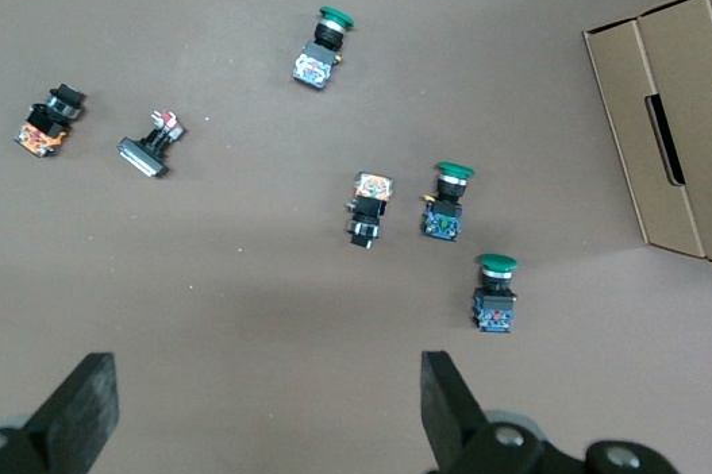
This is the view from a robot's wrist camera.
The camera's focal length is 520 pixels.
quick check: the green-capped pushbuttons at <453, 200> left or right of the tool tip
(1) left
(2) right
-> (2)
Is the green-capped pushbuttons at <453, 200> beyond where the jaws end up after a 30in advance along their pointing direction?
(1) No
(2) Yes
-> (1)
